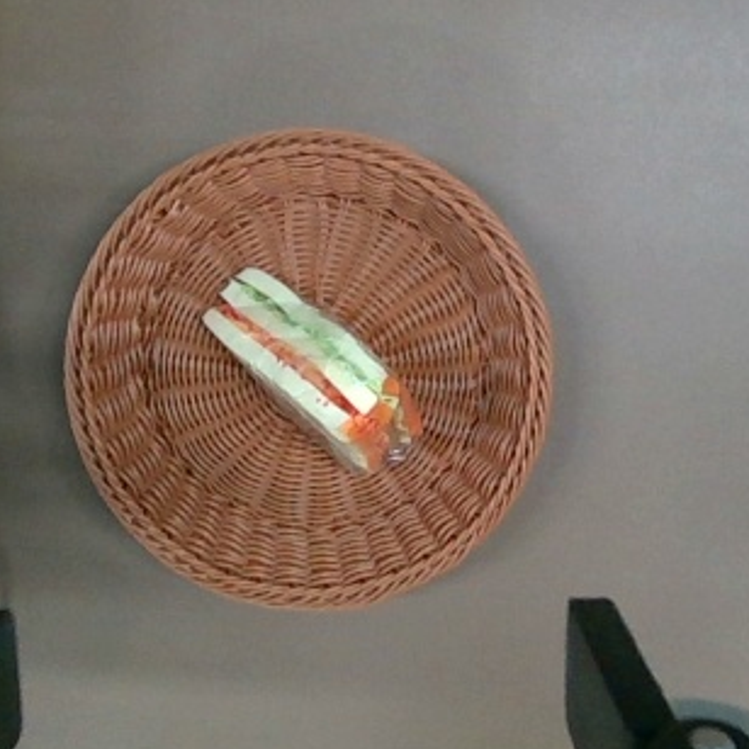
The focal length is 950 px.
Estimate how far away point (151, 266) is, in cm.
57.8
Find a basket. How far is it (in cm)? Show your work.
Location: (363, 224)
Opposite edges: (66, 368), (550, 368)
Apparent span = 550 − 66 = 484 px
Real span ≈ 28.9 cm
Distance = focal length × real span ÷ apparent span = 950 × 28.9 ÷ 484 = 56.7 cm
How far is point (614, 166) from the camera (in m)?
0.604
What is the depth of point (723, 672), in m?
0.652
